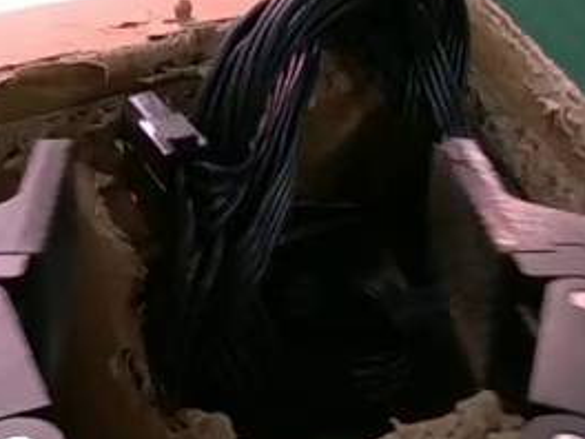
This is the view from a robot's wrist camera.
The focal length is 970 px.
The estimated depth of the point at (539, 196) from the camera is 21.1 centimetres.
The point at (309, 32) is at a depth of 18.5 centimetres.
Looking through the camera, the point at (198, 143) is about 17.6 centimetres away.
From where the picture was taken, the point at (120, 94) is about 18.5 centimetres away.
